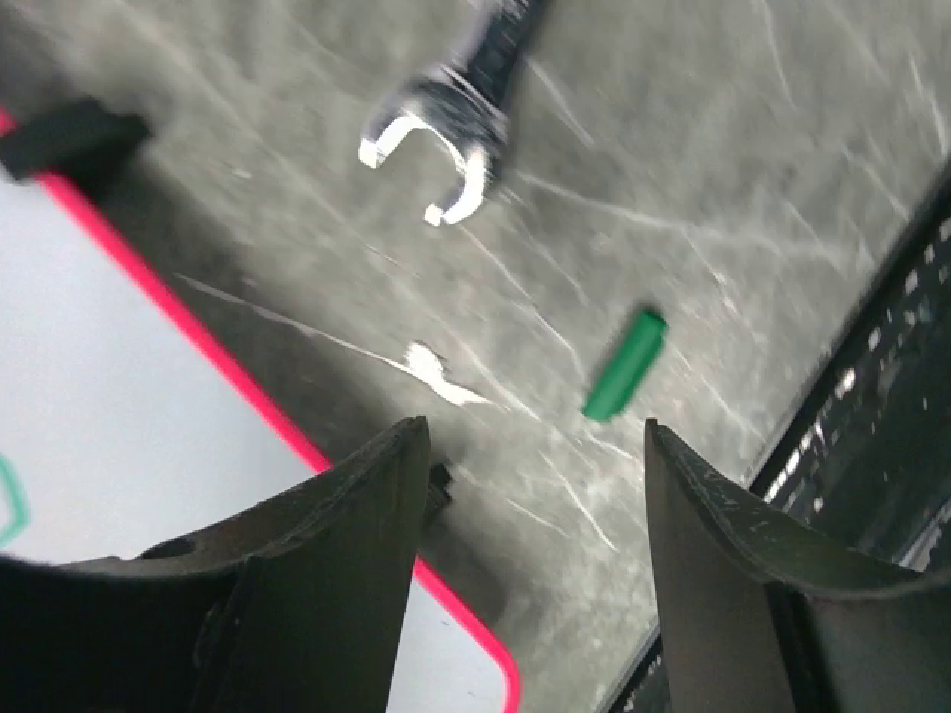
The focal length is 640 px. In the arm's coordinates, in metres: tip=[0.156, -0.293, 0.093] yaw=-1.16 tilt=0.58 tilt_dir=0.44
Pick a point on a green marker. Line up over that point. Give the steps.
Green marker: at (636, 352)
Going straight down, the gripper lands at: (550, 341)
Offset right in the picture ≈ 0.029 m
Offset up in the picture ≈ -0.003 m
Picture right, in the arm's axes = (cos(yaw), sin(yaw)) = (cos(-1.16), sin(-1.16)) = (0.399, -0.917)
Picture up, in the arm's axes = (-sin(yaw), cos(yaw)) = (0.917, 0.399)
Move = offset right × picture right + offset up × picture up = 0.029 × (0.399, -0.917) + (-0.003) × (0.917, 0.399) = (0.009, -0.028) m
Target = tip + move = (0.156, -0.293) + (0.009, -0.028) = (0.165, -0.321) m
Length of the move = √(0.009² + (-0.028)²) = 0.029 m
Lined up before the move (within 0.02 m)? 0.029 ≥ 0.02, so no
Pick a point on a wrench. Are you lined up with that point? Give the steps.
Wrench: at (448, 103)
Going straight down, the gripper lands at: (550, 341)
Offset right in the picture ≈ -0.031 m
Offset up in the picture ≈ 0.077 m
Picture right, in the arm's axes = (cos(yaw), sin(yaw)) = (cos(-1.16), sin(-1.16)) = (0.399, -0.917)
Picture up, in the arm's axes = (-sin(yaw), cos(yaw)) = (0.917, 0.399)
Move = offset right × picture right + offset up × picture up = -0.031 × (0.399, -0.917) + 0.077 × (0.917, 0.399) = (0.058, 0.059) m
Target = tip + move = (0.156, -0.293) + (0.058, 0.059) = (0.214, -0.234) m
Length of the move = √(0.058² + 0.059²) = 0.083 m
Lined up (within 0.02 m)? 0.083 ≥ 0.02, so no
